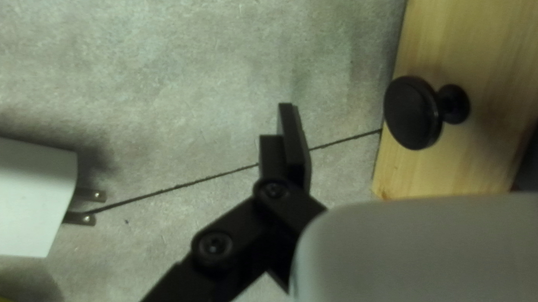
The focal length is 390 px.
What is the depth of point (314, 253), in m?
0.074
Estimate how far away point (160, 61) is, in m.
0.160
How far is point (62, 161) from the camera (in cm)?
15.0
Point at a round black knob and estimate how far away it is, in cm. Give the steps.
Pixel: (419, 107)
Edges: (383, 106), (459, 123)
Apparent size = √((459 - 383)² + (123 - 106)²) = 78 px
Physical size ≈ 3.3 cm
Depth = focal length × physical size / apparent size = 390 × 3.3 / 78 = 16.5 cm
